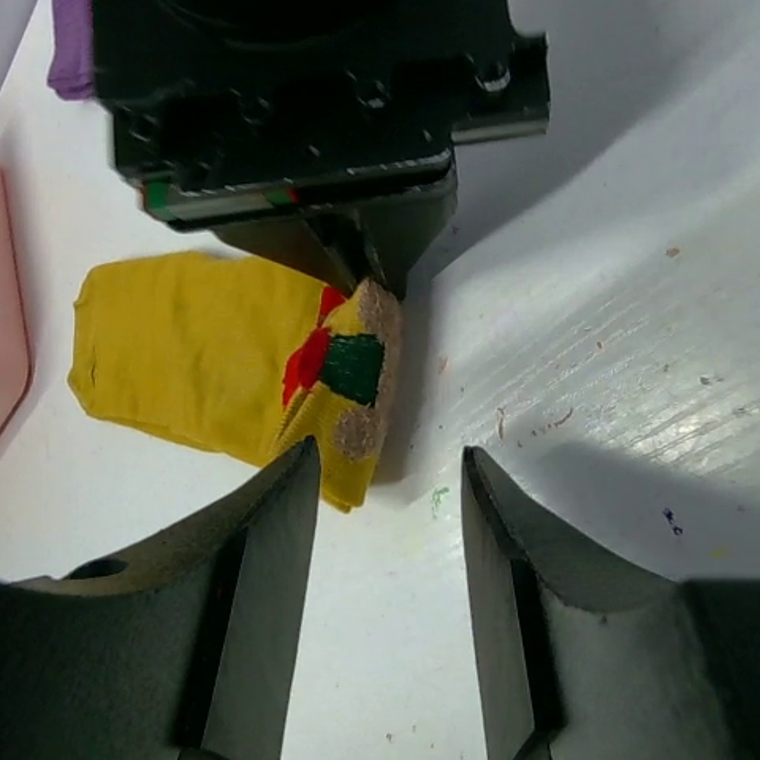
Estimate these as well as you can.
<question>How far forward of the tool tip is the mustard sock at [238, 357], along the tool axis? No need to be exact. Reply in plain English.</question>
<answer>81 millimeters more.</answer>
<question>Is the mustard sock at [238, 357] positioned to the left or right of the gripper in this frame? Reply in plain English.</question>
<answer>Going by the photo, left.</answer>
